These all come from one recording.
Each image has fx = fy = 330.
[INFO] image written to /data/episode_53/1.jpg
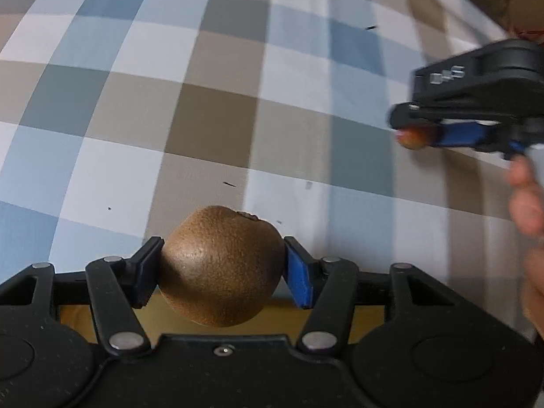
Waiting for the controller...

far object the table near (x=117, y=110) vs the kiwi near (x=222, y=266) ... The table.
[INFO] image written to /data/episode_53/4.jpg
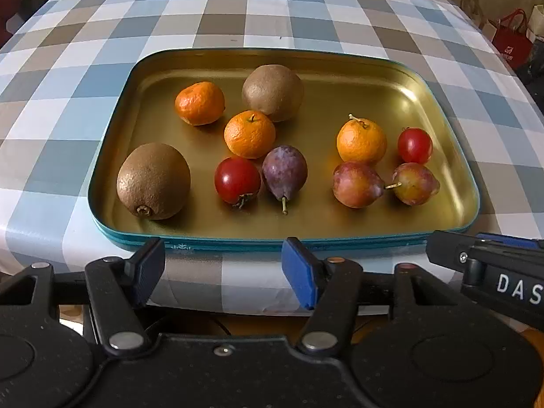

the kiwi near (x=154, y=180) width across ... 5.3cm.
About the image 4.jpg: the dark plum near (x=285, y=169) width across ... 3.5cm.
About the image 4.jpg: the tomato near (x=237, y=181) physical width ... 3.5cm.
